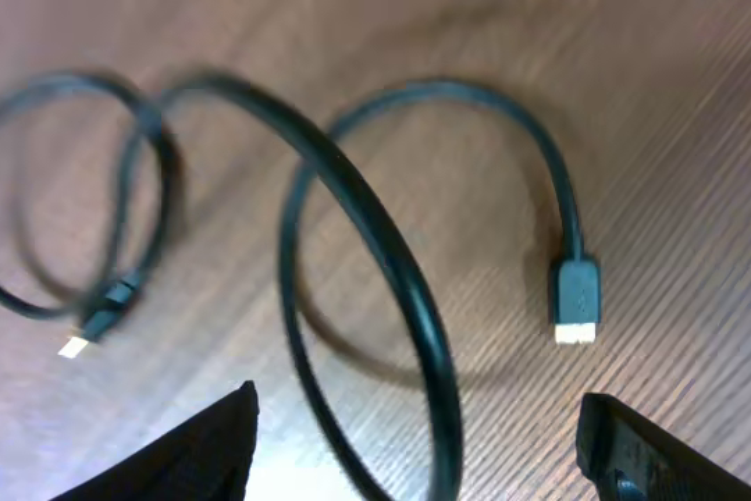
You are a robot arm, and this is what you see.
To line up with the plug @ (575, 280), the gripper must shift right.
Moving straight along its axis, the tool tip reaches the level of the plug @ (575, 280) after 2.1 in.
